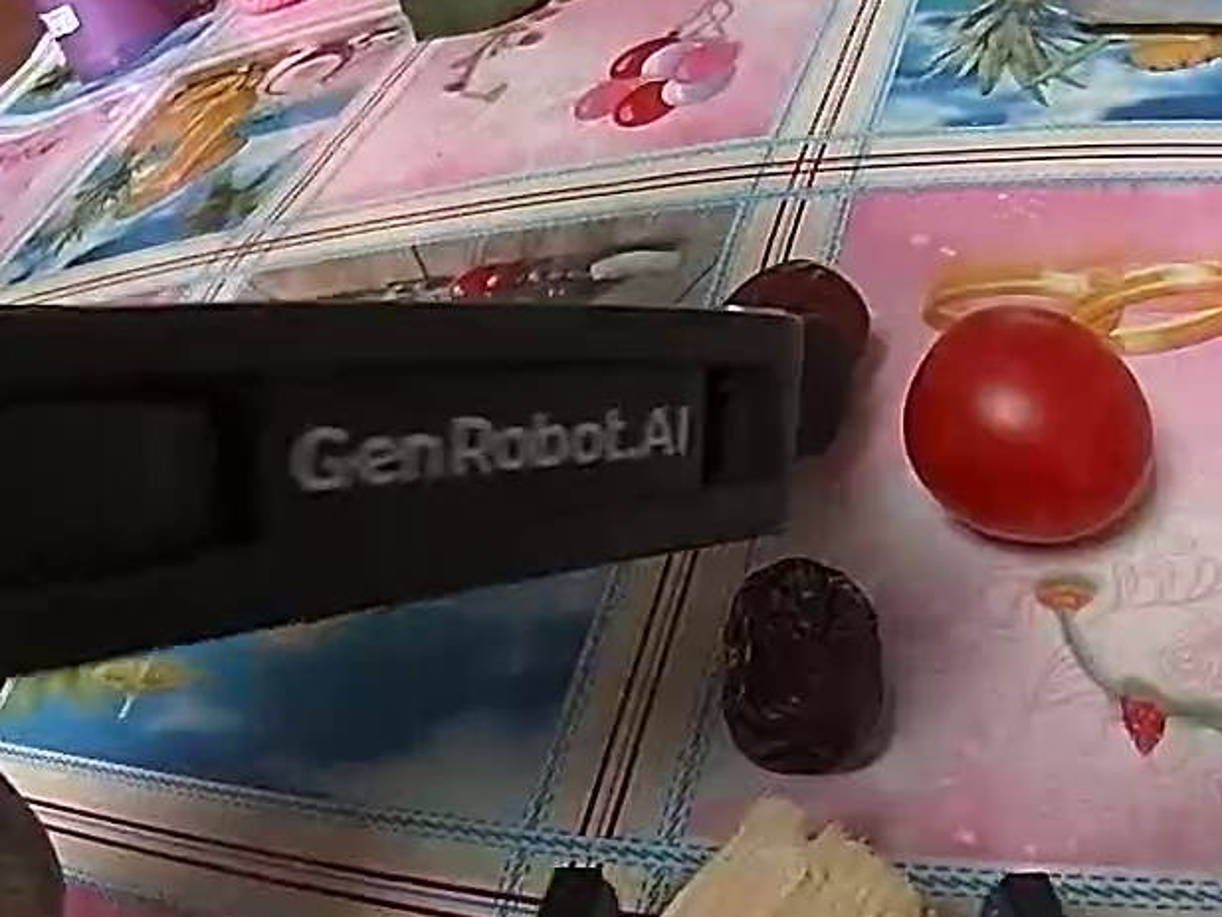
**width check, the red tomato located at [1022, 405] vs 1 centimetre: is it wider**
yes

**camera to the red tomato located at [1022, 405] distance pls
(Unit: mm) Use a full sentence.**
Seen from the camera, the red tomato located at [1022, 405] lies at a depth of 146 millimetres.

